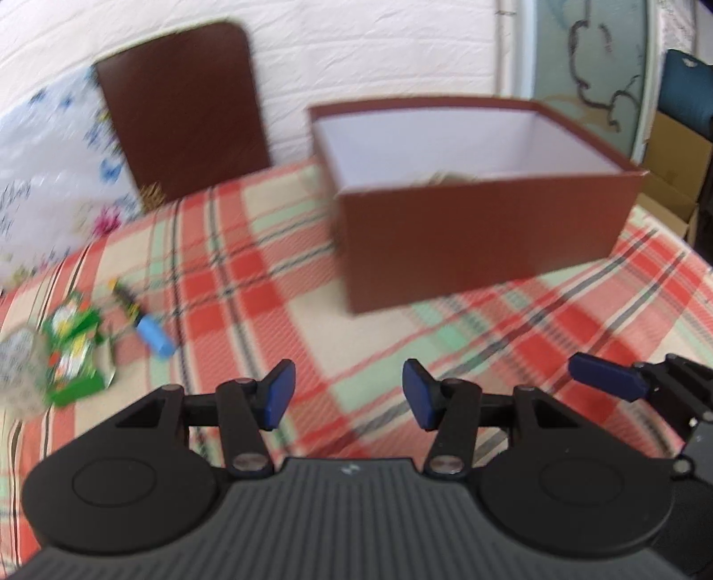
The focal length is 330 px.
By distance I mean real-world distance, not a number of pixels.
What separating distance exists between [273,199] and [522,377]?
1.012 feet

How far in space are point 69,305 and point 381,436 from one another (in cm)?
31.6

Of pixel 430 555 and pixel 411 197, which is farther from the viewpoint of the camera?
pixel 411 197

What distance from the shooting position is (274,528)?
0.140 feet

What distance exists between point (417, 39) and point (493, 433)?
1.868 feet

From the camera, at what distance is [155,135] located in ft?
1.16

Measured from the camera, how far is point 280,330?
0.781ft

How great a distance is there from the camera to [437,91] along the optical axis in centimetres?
51.5

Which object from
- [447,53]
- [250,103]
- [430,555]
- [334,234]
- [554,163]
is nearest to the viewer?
[430,555]

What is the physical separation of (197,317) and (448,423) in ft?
0.76

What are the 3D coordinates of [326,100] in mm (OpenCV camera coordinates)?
(-31, -287, 453)

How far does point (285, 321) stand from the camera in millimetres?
244

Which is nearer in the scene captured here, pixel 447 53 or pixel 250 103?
pixel 250 103

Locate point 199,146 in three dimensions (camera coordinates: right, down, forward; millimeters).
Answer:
(-201, -192, 393)

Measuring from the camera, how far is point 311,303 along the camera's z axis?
25.4cm

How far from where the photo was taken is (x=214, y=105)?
0.37m

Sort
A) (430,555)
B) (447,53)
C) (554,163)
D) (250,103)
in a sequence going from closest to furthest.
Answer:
(430,555) → (554,163) → (250,103) → (447,53)

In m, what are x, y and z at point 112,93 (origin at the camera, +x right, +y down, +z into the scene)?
(-0.300, -0.247, 0.290)

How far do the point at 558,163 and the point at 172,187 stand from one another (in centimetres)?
50.2

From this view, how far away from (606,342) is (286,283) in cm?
26.0

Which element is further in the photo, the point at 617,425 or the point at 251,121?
the point at 251,121

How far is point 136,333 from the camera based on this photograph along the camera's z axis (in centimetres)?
24.5

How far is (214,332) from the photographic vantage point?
241mm
